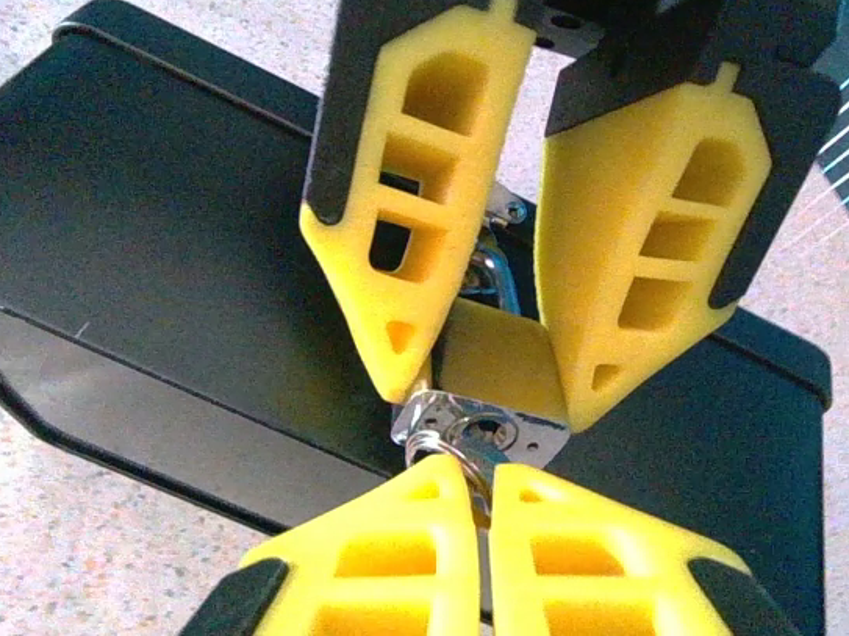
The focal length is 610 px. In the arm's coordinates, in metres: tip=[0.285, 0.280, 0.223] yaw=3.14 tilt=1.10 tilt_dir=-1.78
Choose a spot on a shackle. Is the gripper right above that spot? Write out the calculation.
Shackle: at (497, 272)
Going straight down, the gripper lands at: (300, 614)
Error right in the image ~ 0.015 m
Error up in the image ~ 0.060 m
Image right, in the arm's axes = (cos(yaw), sin(yaw)) = (cos(3.14), sin(3.14)) = (-1.000, 0.002)
Image up, in the arm's axes = (-sin(yaw), cos(yaw)) = (-0.002, -1.000)
Move = error right * image right + error up * image up = 0.015 * (-1.000, 0.002) + 0.060 * (-0.002, -1.000) = (-0.015, -0.060) m
New position = tip + move = (0.285, 0.280) + (-0.015, -0.060) = (0.270, 0.220) m
Distance to move = sqrt((-0.015)**2 + (-0.060)**2) = 0.062 m
Lined up (within 0.02 m)? 0.062 >= 0.02, so no
